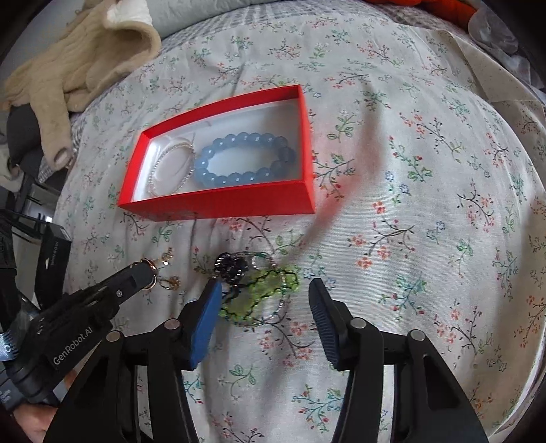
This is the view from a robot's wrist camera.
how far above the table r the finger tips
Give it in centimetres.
3.0 centimetres
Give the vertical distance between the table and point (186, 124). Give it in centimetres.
4.4 centimetres
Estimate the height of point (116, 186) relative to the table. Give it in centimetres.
0.0 centimetres
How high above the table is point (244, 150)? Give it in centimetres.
3.9 centimetres
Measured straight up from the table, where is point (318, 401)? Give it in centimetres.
0.0 centimetres
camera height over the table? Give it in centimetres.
16.0 centimetres
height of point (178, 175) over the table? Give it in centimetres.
3.1 centimetres
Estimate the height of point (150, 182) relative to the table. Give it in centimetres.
2.9 centimetres
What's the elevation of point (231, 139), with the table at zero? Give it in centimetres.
4.3 centimetres
